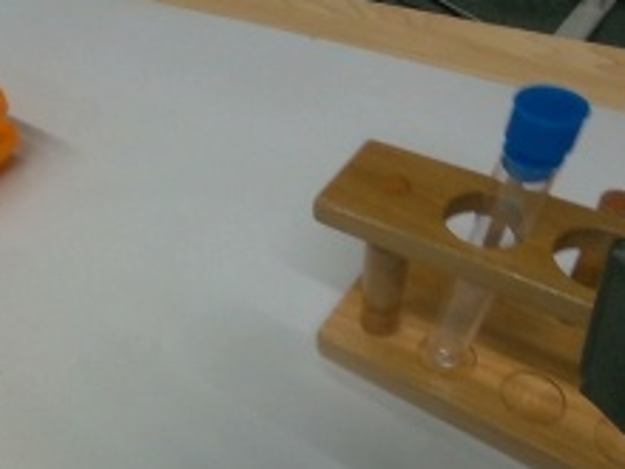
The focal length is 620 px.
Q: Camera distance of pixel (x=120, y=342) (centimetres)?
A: The depth is 25.6 cm.
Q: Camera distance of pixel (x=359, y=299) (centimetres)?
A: The depth is 25.0 cm.
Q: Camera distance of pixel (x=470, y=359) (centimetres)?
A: The depth is 23.0 cm.
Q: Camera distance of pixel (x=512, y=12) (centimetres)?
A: The depth is 168.8 cm.
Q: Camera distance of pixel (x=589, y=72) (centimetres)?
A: The depth is 41.2 cm.
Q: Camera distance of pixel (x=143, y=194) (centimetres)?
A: The depth is 32.0 cm.
